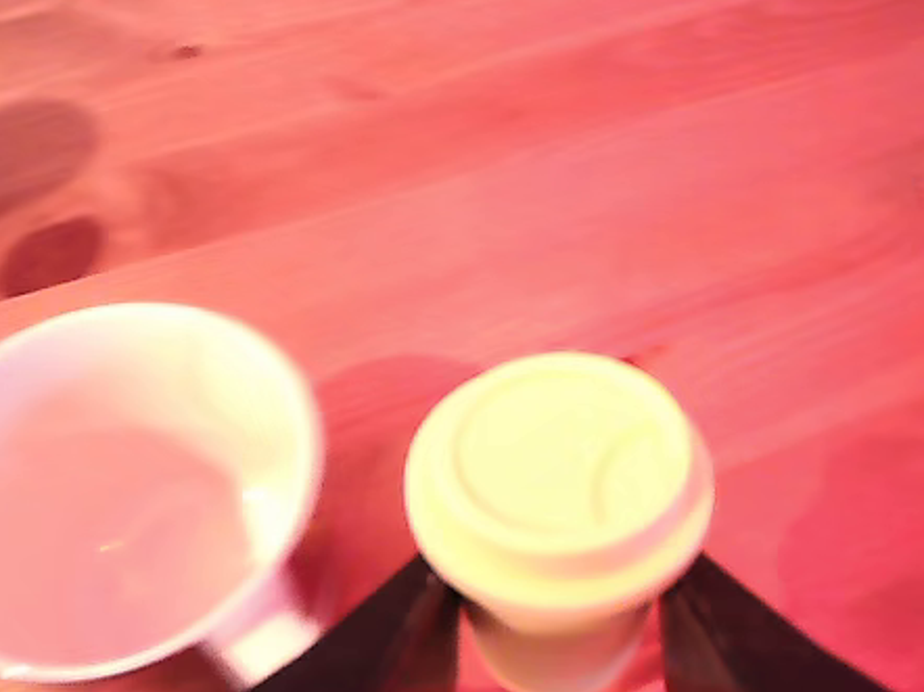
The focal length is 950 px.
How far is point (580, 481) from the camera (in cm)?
9.6
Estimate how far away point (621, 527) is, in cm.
9.1
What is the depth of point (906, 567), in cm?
25.8
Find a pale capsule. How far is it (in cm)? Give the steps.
Location: (557, 494)
Edge pixels: (452, 584), (700, 437)
Size in pixels = sqrt((700 - 452)**2 + (584 - 437)**2) = 288 px
True size ~ 3.0 cm
Distance from the camera = focal length * true size / size in pixels = 950 * 3.0 / 288 = 9.9 cm
